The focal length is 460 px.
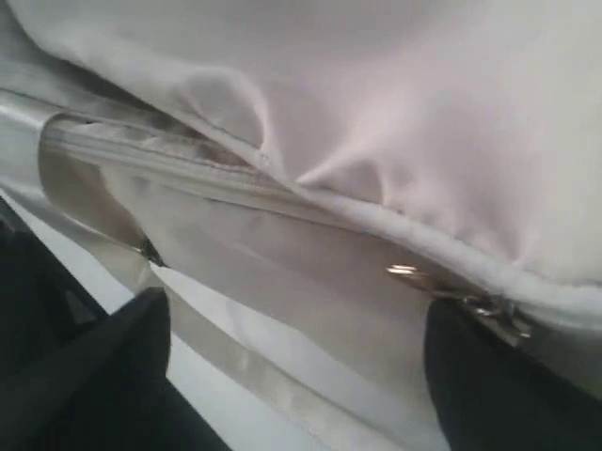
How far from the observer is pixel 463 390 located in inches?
3.82

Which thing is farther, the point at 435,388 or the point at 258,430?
the point at 258,430

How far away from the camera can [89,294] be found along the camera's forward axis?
38.2 cm

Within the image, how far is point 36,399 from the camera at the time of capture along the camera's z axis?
0.068m

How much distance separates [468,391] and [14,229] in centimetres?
46.2

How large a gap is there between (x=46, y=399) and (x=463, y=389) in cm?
7.7

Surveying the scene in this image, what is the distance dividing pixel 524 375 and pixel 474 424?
0.017 meters

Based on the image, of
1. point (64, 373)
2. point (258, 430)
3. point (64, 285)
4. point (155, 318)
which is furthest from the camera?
point (64, 285)

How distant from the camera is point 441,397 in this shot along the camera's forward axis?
0.108m

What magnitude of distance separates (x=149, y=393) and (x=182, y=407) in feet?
0.722

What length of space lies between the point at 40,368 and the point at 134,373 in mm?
22

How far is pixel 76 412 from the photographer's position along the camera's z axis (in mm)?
72

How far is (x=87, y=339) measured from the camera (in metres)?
0.090

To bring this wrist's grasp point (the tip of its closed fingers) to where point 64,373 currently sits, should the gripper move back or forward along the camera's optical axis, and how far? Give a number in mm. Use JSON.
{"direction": "back", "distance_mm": 44}

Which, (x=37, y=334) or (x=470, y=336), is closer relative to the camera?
(x=470, y=336)

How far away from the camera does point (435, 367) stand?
111 millimetres

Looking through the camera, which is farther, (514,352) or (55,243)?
(55,243)

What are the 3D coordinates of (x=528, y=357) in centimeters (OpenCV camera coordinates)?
(4.4, 2.9, 9.0)

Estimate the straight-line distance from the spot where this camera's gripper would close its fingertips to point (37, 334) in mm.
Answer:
373

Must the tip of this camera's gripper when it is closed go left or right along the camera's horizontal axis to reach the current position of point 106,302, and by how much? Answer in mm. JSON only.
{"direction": "left", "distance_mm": 150}

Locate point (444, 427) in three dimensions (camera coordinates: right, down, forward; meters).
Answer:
(0.033, 0.051, 0.107)

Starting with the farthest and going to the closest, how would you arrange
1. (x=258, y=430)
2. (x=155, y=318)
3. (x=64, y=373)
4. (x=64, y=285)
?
(x=64, y=285)
(x=258, y=430)
(x=155, y=318)
(x=64, y=373)

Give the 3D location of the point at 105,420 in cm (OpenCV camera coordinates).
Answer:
(-3.5, 3.9, 8.5)

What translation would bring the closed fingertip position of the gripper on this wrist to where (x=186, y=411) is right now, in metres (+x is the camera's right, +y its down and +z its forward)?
(-0.073, 0.102, 0.181)

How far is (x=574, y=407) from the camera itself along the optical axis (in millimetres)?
73

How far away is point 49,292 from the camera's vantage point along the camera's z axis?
0.410 meters
